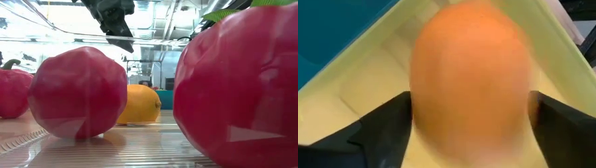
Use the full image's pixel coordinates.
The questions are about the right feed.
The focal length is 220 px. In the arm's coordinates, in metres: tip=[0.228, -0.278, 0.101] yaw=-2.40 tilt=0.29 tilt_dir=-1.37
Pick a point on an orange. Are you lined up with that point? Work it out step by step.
Orange: at (469, 79)
Spot straight below the gripper: (472, 102)
Offset right in the picture ≈ -0.004 m
Offset up in the picture ≈ 0.015 m
Picture right, in the arm's axes = (cos(yaw), sin(yaw)) = (cos(-2.40), sin(-2.40)) = (-0.737, -0.675)
Picture up, in the arm's axes = (-sin(yaw), cos(yaw)) = (0.675, -0.737)
Move = offset right × picture right + offset up × picture up = -0.004 × (-0.737, -0.675) + 0.015 × (0.675, -0.737) = (0.013, -0.008) m
New position = tip + move = (0.228, -0.278) + (0.013, -0.008) = (0.241, -0.286) m
Distance to move = √(0.013² + (-0.008)²) = 0.015 m
Lined up (within 0.02 m)? 0.015 < 0.02, so yes
